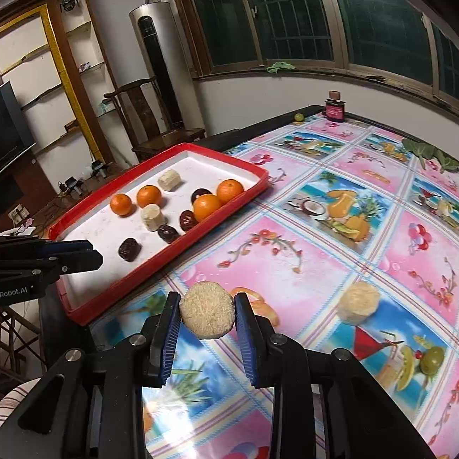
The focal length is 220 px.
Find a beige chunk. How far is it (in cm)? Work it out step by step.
Position in the image: (207, 306)
Endpoints: (188, 290), (229, 331)
Span in pixels = √((229 − 188)² + (331 − 290)²) = 58 px
Physical span ≈ 3.1 cm
Depth = focal length × physical span ÷ span in pixels = 220 × 3.1 ÷ 58 = 11.8 cm
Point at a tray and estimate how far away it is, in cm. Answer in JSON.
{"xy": [87, 293], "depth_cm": 22.6}
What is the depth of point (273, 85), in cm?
121.0
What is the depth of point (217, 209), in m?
0.238
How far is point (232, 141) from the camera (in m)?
0.450
